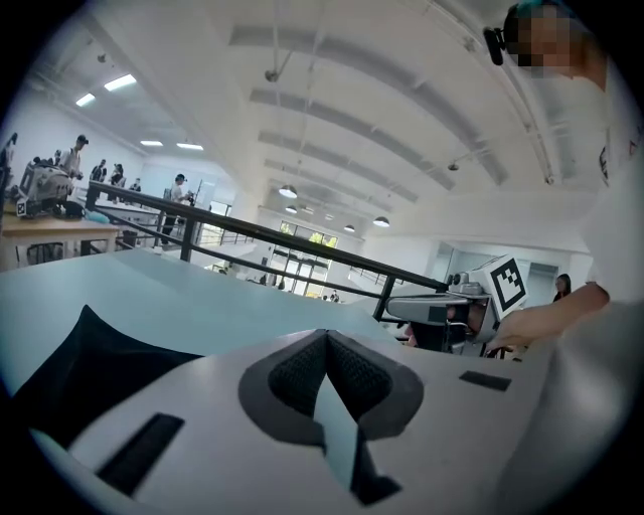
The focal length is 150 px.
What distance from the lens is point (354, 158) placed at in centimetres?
405.9

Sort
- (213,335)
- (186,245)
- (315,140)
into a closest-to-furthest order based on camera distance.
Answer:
(213,335), (186,245), (315,140)

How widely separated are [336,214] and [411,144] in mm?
4369

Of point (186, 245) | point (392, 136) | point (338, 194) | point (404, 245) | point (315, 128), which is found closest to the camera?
point (186, 245)

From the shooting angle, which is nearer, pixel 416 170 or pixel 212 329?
pixel 212 329

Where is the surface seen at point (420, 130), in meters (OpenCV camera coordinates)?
(1.981, -2.579, 2.285)

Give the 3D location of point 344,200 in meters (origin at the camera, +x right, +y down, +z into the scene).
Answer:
(0.913, -2.406, 6.450)

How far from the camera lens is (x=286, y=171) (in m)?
5.355

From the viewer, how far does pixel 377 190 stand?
5186 mm

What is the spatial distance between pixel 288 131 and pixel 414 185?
164.00 inches

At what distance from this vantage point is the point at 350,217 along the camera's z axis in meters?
6.893

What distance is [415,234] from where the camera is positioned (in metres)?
4.981

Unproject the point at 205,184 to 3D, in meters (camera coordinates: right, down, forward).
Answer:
(-4.328, -2.590, 4.448)

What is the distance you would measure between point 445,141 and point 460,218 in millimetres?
2428

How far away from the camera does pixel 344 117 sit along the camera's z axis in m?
2.684

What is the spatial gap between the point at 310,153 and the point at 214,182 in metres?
3.606

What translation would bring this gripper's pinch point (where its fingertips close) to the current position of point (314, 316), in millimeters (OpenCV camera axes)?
(-45, 188, 461)

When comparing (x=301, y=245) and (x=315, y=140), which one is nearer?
(x=301, y=245)

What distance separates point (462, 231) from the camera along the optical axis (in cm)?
348.4

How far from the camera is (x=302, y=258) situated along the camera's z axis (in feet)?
23.945

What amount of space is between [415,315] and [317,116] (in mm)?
4020

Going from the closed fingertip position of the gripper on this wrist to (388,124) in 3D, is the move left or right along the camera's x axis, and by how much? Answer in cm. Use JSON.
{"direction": "right", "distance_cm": 137.5}

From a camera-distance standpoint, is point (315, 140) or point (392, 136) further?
point (315, 140)

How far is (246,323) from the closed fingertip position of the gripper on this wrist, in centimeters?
38.2

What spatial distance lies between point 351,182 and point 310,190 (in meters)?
1.933

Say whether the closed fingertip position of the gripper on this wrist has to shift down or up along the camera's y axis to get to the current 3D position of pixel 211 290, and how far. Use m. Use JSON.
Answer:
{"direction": "down", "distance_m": 0.076}

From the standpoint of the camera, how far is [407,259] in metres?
5.117
